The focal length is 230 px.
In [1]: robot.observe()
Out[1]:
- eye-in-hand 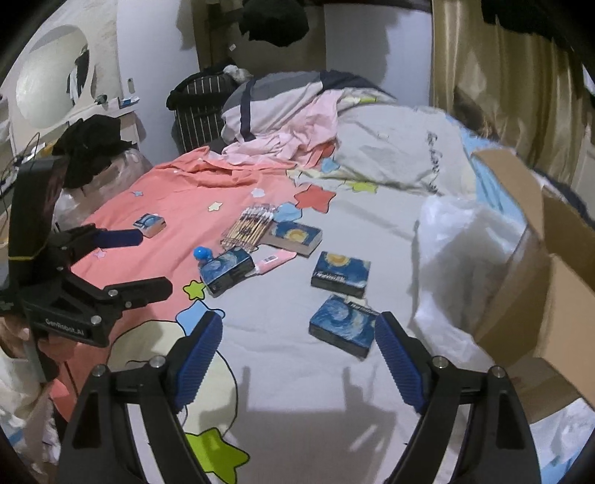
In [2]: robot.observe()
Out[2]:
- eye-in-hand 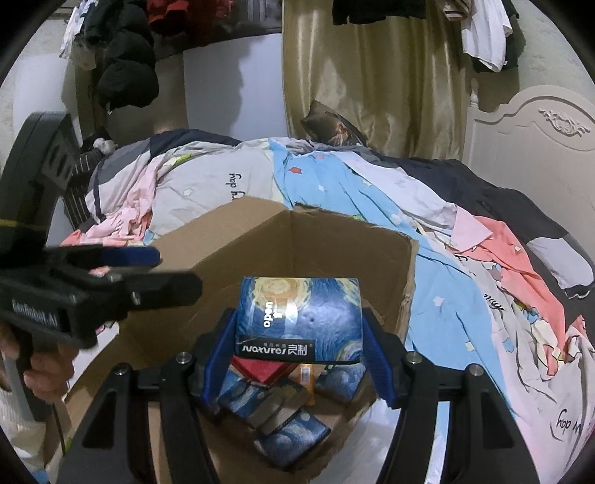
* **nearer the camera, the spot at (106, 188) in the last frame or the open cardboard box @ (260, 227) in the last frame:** open cardboard box @ (260, 227) in the last frame
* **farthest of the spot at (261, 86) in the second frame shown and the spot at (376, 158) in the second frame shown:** spot at (261, 86) in the second frame shown
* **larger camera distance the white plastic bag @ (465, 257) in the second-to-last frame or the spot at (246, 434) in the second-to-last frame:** white plastic bag @ (465, 257) in the second-to-last frame
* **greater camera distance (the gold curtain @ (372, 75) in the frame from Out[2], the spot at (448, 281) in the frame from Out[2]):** gold curtain @ (372, 75) in the frame from Out[2]
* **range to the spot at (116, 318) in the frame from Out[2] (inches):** 2.6
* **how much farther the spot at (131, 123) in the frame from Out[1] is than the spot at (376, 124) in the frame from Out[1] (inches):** 4.0
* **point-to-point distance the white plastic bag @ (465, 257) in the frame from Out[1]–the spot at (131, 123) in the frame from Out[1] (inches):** 40.8
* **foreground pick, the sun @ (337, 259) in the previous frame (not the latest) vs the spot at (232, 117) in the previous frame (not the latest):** sun @ (337, 259) in the previous frame (not the latest)
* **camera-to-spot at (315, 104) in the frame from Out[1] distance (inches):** 21.1
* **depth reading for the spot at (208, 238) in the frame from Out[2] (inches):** 8.5
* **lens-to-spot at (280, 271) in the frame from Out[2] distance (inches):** 12.2
